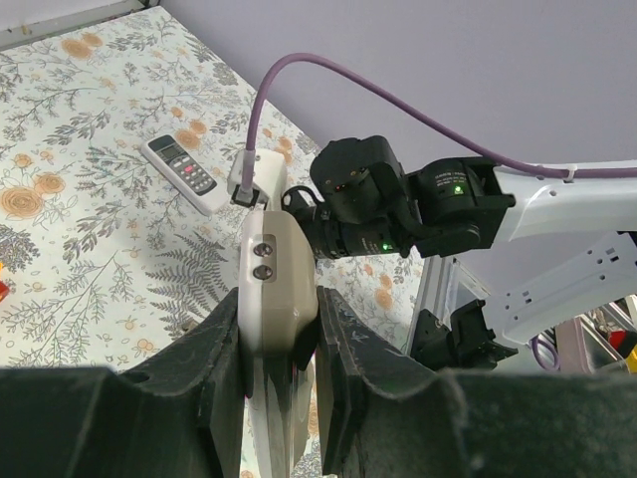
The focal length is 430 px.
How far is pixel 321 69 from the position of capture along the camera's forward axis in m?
0.795

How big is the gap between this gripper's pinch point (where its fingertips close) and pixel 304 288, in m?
0.036

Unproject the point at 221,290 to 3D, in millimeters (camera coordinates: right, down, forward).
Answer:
(-123, 65, 535)

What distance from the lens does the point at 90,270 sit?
44.6cm

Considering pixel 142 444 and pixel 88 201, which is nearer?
pixel 142 444

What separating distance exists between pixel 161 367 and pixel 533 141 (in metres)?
0.816

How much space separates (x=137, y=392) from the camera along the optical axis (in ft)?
0.133

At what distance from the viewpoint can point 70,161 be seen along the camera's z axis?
499 millimetres

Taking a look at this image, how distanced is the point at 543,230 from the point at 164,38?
68.7 centimetres

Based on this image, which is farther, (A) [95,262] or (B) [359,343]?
(A) [95,262]

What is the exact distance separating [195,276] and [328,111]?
18.21 inches

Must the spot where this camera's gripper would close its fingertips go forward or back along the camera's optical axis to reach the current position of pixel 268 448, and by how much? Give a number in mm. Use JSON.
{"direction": "back", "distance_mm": 29}

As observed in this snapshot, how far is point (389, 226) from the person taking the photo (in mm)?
394

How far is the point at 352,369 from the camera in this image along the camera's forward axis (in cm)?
7.8

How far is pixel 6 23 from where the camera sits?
1.815 feet

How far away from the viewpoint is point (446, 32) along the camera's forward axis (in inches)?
27.68

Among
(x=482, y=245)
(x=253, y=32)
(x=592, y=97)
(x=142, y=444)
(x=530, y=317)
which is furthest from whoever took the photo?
(x=253, y=32)

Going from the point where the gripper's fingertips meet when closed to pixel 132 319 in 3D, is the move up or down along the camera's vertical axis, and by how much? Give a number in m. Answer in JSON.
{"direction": "down", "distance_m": 0.066}

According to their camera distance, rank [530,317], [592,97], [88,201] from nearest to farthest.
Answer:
[88,201] < [530,317] < [592,97]

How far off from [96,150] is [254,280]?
1.683 feet

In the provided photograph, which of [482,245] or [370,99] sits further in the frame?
[370,99]

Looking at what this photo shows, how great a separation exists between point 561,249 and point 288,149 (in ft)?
1.867

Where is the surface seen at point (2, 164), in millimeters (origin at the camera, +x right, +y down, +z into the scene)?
(-347, -81, 446)

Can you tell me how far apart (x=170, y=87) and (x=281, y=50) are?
231 millimetres

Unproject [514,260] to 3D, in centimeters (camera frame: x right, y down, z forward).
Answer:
(40.5, 4.5, 90.9)

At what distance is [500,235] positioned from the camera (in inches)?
15.49

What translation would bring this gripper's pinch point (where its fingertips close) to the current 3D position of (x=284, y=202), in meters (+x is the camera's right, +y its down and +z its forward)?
(-0.025, -0.058, 0.294)
